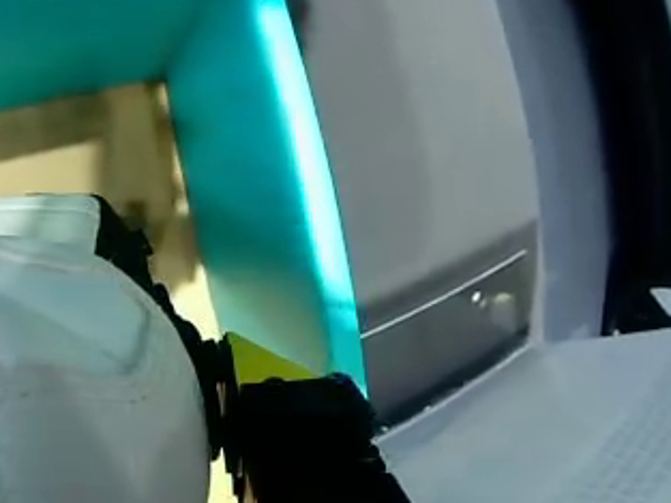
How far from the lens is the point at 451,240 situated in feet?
1.037

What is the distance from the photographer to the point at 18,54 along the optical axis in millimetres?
108

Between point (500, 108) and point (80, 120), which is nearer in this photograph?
point (80, 120)

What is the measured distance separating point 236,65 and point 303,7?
16.0 centimetres

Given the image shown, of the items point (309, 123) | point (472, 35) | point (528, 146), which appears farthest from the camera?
point (528, 146)

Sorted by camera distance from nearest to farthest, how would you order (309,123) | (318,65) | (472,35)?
(309,123)
(318,65)
(472,35)

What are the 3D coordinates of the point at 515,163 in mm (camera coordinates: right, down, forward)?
(149, -63, 345)

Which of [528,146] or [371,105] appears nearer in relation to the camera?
[371,105]

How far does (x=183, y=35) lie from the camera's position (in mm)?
144

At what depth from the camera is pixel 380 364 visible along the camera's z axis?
0.990 ft

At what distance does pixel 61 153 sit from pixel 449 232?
249 millimetres

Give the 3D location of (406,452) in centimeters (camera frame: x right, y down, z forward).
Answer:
(5.8, 14.3, 30.1)

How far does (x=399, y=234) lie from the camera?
0.292 meters

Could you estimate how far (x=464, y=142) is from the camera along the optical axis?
12.29 inches

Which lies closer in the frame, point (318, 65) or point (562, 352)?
point (318, 65)

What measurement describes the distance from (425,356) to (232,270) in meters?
0.193

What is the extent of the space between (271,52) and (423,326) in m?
0.253

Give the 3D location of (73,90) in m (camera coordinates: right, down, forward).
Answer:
(-0.120, -0.074, 0.176)

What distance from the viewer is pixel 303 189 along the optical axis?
0.102 meters

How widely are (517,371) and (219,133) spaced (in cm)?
32.9

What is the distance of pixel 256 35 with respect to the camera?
0.309ft

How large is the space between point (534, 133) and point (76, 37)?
354mm

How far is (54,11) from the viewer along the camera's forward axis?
0.089m
